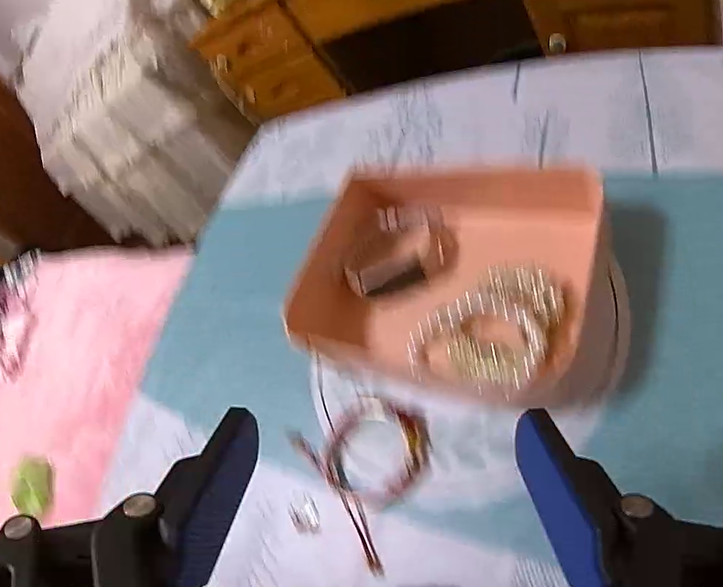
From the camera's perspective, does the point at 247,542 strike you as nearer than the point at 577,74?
Yes

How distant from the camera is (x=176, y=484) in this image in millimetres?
81

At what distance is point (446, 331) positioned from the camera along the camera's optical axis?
257 millimetres

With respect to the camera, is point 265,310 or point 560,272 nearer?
point 560,272

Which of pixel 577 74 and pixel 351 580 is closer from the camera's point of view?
pixel 351 580

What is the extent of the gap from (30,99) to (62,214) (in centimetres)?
133.0

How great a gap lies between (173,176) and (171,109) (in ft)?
1.21

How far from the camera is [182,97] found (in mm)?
1151

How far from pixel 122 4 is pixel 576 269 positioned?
4.561 ft

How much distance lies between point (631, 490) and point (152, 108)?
4.708 ft

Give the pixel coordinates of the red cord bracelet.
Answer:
[378, 455]

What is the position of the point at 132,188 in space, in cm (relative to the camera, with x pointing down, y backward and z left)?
(-43.4, -168.0, 95.9)

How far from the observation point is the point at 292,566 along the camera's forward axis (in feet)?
0.78

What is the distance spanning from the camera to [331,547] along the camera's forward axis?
0.23 metres

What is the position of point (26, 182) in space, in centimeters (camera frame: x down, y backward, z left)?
(-80.8, -258.6, 248.4)

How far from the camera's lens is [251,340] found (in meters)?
0.36

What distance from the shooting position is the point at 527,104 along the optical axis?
0.32 meters

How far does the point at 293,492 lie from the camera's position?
0.866 feet
